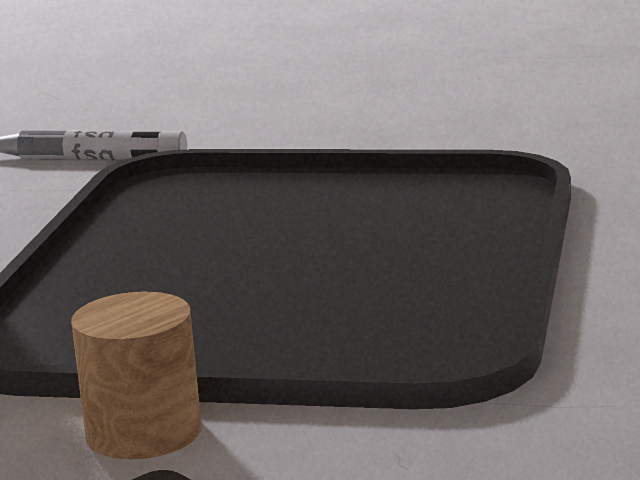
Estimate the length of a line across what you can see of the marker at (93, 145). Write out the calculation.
Real span ≈ 1.7 cm
Endpoints: (93, 131), (93, 159)
Apparent span = 159 - 131 = 28 px
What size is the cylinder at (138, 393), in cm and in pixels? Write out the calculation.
Real span ≈ 7.0 cm
Endpoints: (128, 293), (145, 457)
Apparent span = √((145 - 128)² + (457 - 293)²) = 165 px
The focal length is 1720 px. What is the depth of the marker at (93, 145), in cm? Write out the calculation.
Depth = focal length · real span / apparent span = 1720 · 1.7 / 28 = 104.4 cm
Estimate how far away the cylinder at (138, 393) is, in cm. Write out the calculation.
Depth = focal length · real span / apparent span = 1720 · 7.0 / 165 = 73.0 cm
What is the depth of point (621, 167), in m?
1.001
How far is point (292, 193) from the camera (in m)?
0.984
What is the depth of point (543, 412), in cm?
71.4
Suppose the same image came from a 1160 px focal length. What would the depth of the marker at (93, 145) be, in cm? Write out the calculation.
Depth = focal length · real span / apparent span = 1160 · 1.7 / 28 = 70.4 cm
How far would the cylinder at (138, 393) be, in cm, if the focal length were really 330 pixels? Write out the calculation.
Depth = focal length · real span / apparent span = 330 · 7.0 / 165 = 14.0 cm
